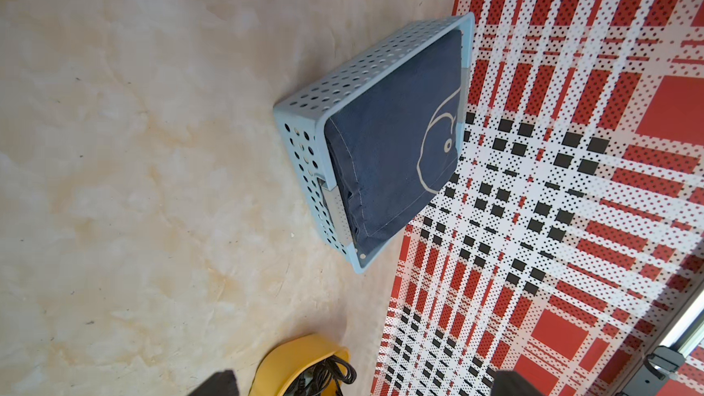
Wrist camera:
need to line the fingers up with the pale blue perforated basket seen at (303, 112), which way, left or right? Going by the photo, left.
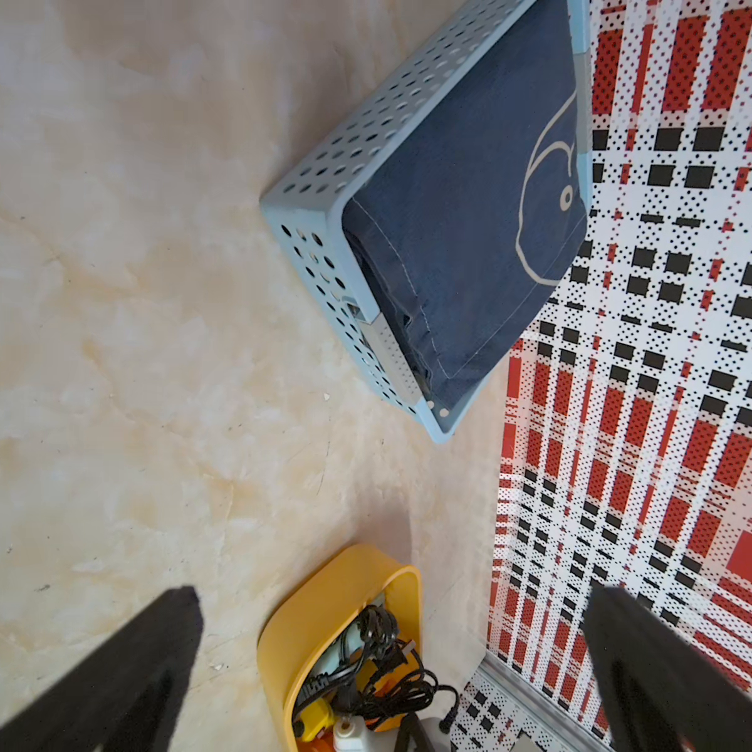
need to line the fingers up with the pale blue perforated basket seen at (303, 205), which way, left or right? Going by the photo, left.
